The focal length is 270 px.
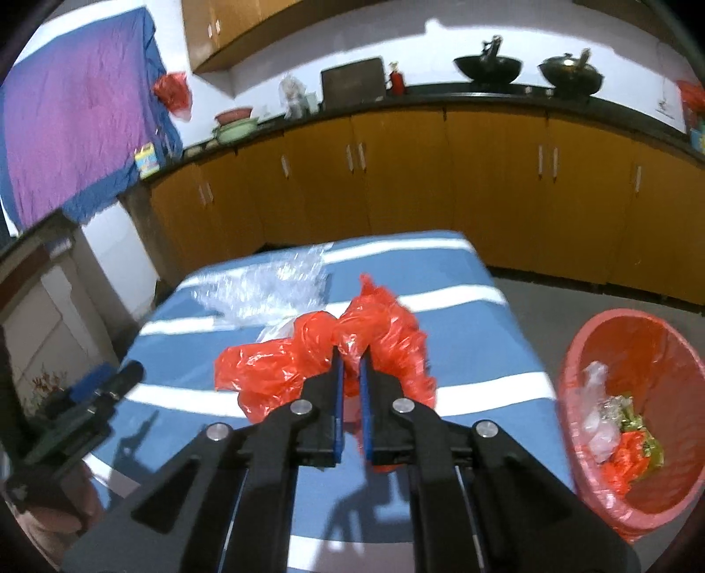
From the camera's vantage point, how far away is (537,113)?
60.2cm

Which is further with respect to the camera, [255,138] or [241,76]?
[241,76]

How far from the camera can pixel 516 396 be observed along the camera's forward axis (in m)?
0.186

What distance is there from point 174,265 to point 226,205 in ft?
1.451

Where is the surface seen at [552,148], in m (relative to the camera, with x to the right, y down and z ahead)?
(0.694, -0.479, 0.645)

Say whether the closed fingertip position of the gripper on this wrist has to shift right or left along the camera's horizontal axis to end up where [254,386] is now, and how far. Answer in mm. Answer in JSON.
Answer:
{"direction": "left", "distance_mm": 57}

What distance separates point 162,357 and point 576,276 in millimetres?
1348

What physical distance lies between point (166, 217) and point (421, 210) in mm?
1192

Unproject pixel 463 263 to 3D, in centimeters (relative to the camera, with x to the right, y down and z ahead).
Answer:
(15.7, -3.3, 35.3)

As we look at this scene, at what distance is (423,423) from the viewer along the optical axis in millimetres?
71

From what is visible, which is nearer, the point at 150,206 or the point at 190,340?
the point at 190,340

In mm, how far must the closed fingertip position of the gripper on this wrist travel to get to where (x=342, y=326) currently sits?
22

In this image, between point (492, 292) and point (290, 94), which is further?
point (290, 94)

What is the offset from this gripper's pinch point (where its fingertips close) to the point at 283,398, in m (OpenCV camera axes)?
(-0.039, 0.027, 0.012)

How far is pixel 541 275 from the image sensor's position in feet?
3.324

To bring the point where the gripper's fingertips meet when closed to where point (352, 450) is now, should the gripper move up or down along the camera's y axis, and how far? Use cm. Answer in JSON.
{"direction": "down", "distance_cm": 8.9}

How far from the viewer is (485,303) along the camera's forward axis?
0.282 m

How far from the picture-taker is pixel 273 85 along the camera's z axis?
1.506 m

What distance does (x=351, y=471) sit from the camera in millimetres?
168

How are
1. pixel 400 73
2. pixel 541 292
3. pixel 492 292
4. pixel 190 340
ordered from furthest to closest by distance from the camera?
pixel 400 73 → pixel 541 292 → pixel 190 340 → pixel 492 292

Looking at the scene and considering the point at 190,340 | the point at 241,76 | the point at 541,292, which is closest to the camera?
the point at 190,340

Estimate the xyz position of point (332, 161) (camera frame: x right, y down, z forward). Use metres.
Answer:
(-0.079, -0.558, 1.103)

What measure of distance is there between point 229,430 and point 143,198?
1.463 m

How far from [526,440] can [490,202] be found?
0.948m

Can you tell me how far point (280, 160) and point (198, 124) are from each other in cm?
101.0

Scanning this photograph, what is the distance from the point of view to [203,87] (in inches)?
56.01

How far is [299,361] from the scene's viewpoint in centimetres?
14.9
